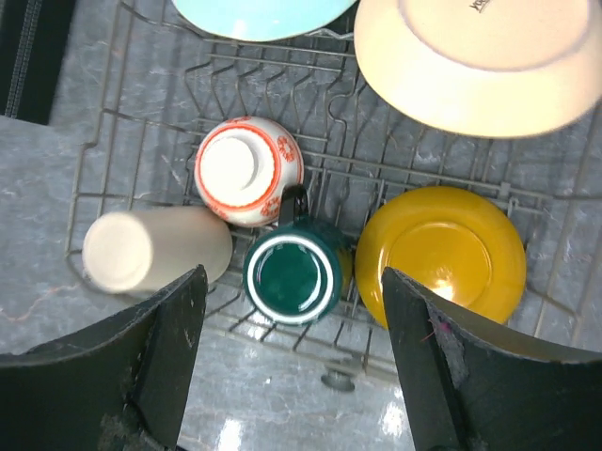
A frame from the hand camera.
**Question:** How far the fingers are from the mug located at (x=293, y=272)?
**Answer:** 14.2 centimetres

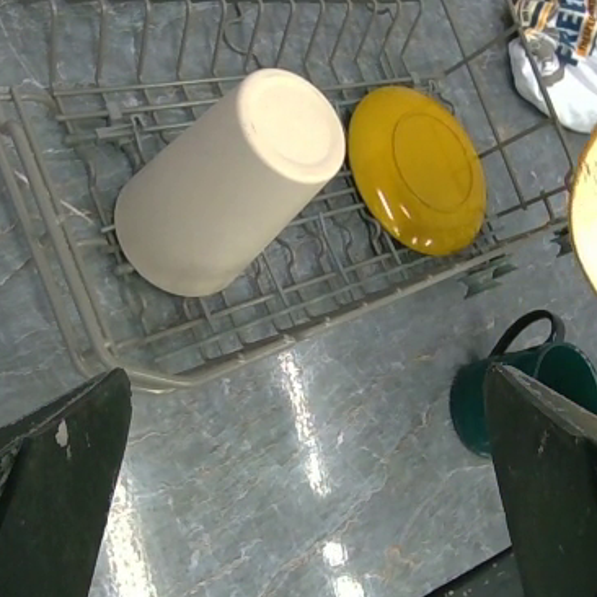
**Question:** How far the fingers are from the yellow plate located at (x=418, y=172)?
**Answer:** 39.0 centimetres

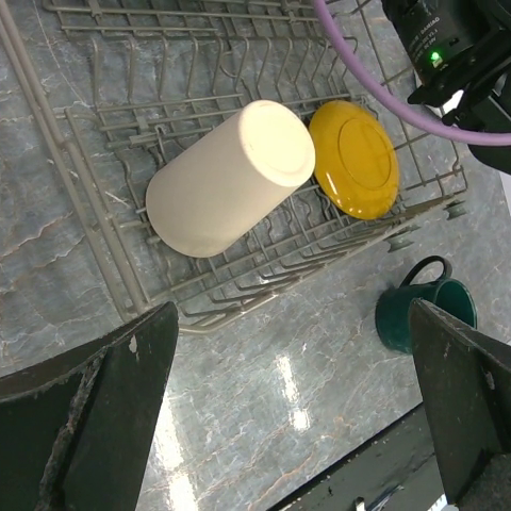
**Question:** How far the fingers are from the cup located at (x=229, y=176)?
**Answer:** 14.2 centimetres

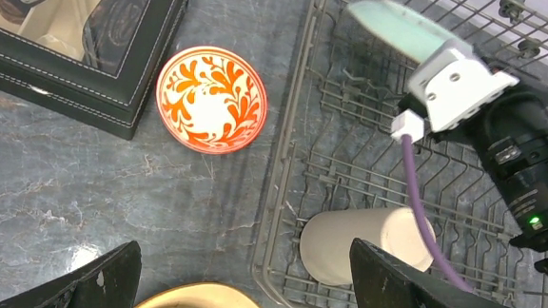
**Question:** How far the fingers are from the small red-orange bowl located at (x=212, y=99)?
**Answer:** 30.6 centimetres

